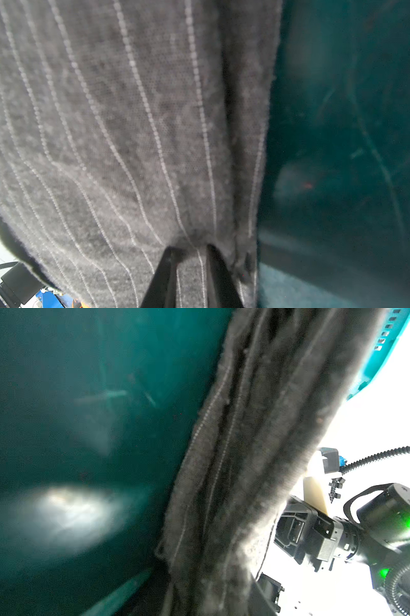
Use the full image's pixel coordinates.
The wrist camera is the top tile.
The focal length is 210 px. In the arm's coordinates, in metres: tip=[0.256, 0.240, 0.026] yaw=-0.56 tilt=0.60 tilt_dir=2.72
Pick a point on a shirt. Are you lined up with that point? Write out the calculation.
Shirt: pixel (90, 100)
Spot straight below the gripper: (181, 258)
Gap right in the picture ~ -0.021 m
Gap up in the picture ~ 0.069 m
Picture right, in the arm's axes = (cos(yaw), sin(yaw)) = (cos(-0.56), sin(-0.56)) = (0.847, -0.531)
Picture up, in the arm's axes = (-sin(yaw), cos(yaw)) = (0.531, 0.847)
Move = gap right * picture right + gap up * picture up = -0.021 * (0.847, -0.531) + 0.069 * (0.531, 0.847) = (0.019, 0.070) m
New position = tip + move = (0.256, 0.240) + (0.019, 0.070) = (0.275, 0.310) m
Distance to move = sqrt(0.019**2 + 0.070**2) = 0.073 m
Lined up (within 0.02 m)? 0.073 >= 0.02, so no
